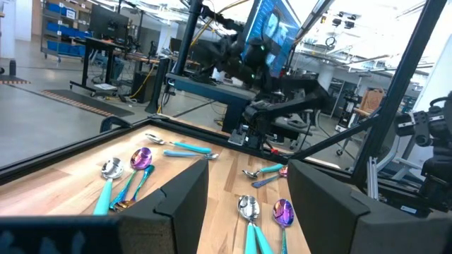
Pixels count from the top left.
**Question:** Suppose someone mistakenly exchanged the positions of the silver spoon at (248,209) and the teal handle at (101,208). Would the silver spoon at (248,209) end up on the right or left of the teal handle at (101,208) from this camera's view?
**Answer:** left

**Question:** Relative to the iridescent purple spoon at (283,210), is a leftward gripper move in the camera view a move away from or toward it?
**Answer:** away from

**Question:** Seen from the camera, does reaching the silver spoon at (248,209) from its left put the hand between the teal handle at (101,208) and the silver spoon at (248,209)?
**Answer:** yes

